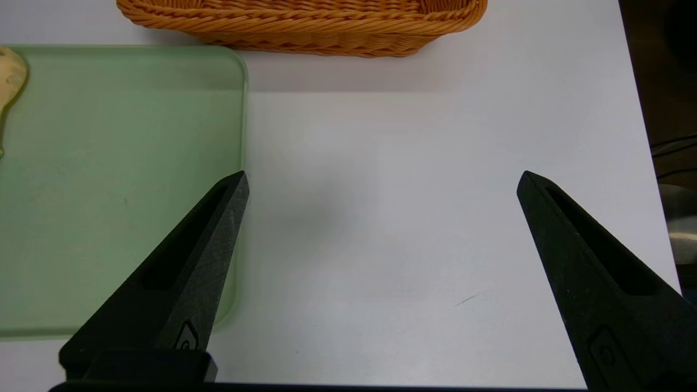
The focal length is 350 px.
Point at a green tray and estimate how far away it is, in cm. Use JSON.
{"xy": [124, 124], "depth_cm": 34.0}
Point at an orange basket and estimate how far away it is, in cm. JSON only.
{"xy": [349, 28], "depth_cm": 28.1}
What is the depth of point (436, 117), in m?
0.36
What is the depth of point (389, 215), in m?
0.33
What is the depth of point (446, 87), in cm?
36.9
